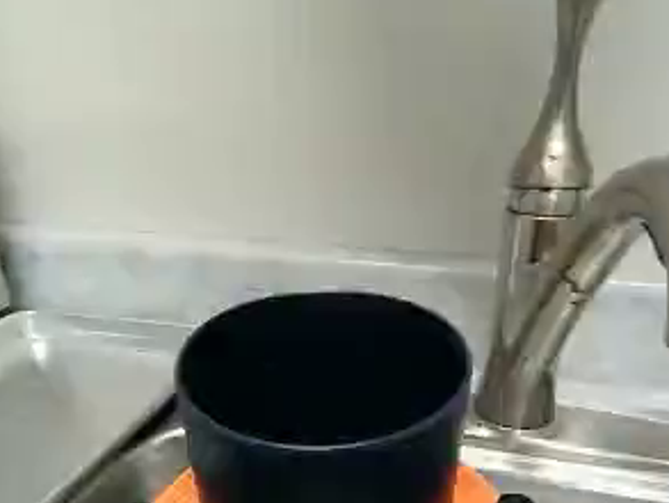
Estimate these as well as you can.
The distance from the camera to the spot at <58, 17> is 51.1 centimetres.
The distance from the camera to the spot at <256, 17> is 46.7 centimetres.
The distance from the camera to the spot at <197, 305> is 52.3 centimetres.
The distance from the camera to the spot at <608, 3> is 40.4 centimetres.
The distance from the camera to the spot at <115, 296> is 54.4 centimetres.
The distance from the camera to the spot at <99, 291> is 54.8 centimetres.
